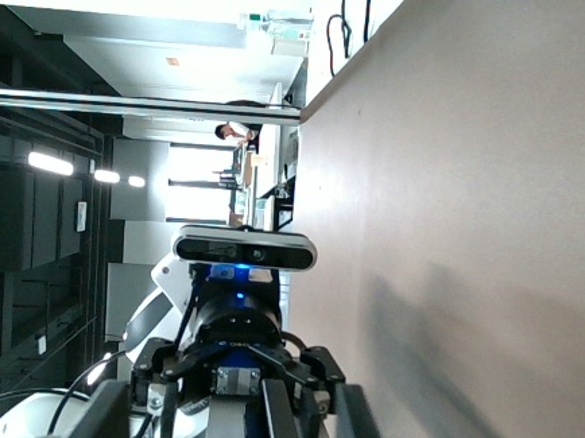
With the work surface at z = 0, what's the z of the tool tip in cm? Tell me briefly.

To bring its tips level with the work surface, the hand must descend 17.2 centimeters.

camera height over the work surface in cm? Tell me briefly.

The lens's height over the work surface is 17.6 centimeters.

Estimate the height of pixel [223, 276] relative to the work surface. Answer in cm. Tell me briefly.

Relative to the work surface, the height of pixel [223, 276] is 17.9 centimeters.

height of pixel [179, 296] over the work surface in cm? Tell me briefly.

Measured up from the work surface, pixel [179, 296] is at 21.1 centimeters.

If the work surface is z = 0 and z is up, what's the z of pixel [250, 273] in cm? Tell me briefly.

Measured up from the work surface, pixel [250, 273] is at 16.2 centimeters.

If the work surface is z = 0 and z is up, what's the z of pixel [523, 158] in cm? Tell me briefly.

Pixel [523, 158] is 0.0 centimeters above the work surface.

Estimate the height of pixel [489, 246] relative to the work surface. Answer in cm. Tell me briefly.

Measured up from the work surface, pixel [489, 246] is at 0.0 centimeters.

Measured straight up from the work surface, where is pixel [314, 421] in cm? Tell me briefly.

Relative to the work surface, the height of pixel [314, 421] is 13.1 centimeters.

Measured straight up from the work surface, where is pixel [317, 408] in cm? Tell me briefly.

Measured up from the work surface, pixel [317, 408] is at 12.9 centimeters.

